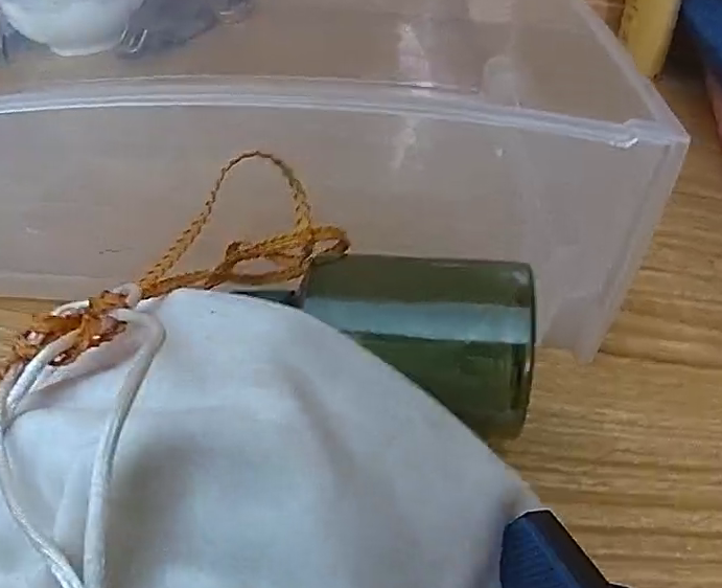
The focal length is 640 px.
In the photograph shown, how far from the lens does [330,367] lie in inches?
4.33

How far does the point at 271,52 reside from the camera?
285 mm

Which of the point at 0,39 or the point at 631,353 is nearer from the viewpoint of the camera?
the point at 631,353

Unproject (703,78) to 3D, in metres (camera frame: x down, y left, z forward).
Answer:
(-0.134, -0.221, 0.350)

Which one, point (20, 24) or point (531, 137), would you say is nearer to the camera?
point (531, 137)

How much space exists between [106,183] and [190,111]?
0.034 metres

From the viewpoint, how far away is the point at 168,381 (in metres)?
0.100

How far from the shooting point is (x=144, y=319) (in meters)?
0.109

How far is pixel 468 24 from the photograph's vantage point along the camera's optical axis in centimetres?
27.2

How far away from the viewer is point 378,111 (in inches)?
5.28

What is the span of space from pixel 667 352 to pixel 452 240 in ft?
0.292

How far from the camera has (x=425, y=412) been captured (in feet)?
0.371

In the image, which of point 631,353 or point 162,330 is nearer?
point 162,330

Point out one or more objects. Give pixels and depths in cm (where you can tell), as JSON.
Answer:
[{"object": "white drawstring pouch", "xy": [238, 534], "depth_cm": 8.7}, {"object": "dark green bottle", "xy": [437, 335], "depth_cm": 14.0}, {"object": "clear plastic bin", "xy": [238, 167]}]

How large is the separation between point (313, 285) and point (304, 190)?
0.89 inches

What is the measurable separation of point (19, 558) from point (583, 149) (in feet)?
0.443

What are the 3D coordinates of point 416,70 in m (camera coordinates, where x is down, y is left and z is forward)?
(-0.103, -0.029, 0.289)

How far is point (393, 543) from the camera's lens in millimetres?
95
